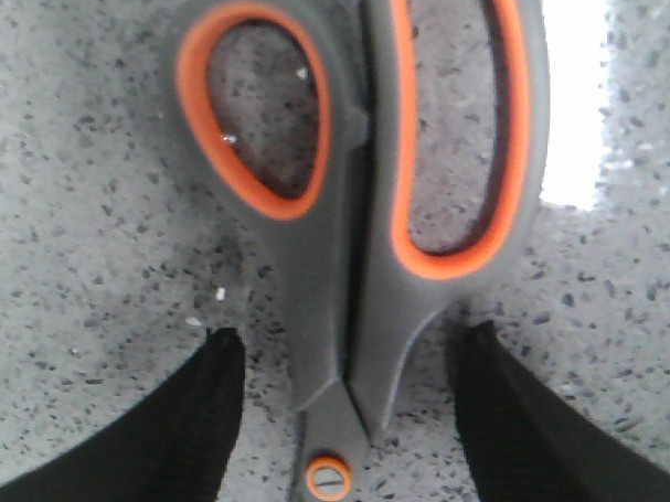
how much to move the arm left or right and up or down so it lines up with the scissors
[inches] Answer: Right 0.1 inches, up 0.7 inches
